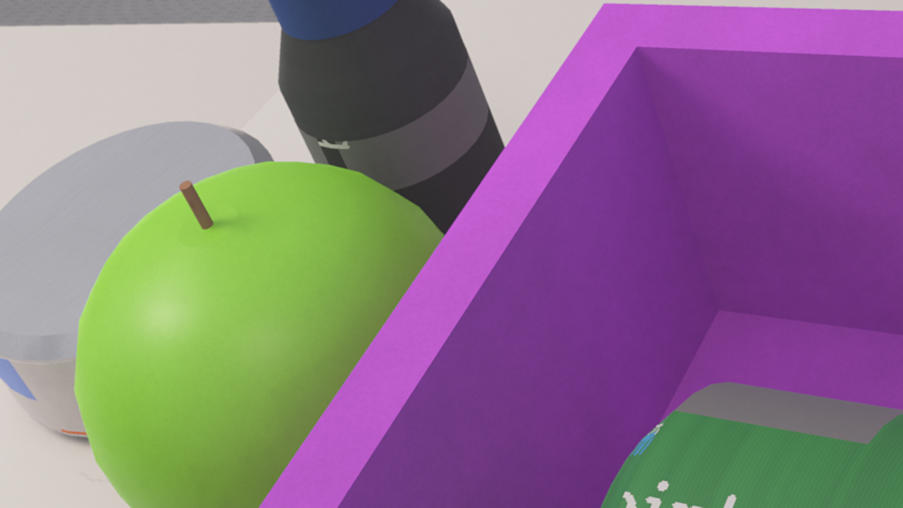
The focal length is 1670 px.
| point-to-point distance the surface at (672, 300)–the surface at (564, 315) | 44 mm |
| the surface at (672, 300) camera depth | 344 mm |
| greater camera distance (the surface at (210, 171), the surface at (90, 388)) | the surface at (210, 171) |
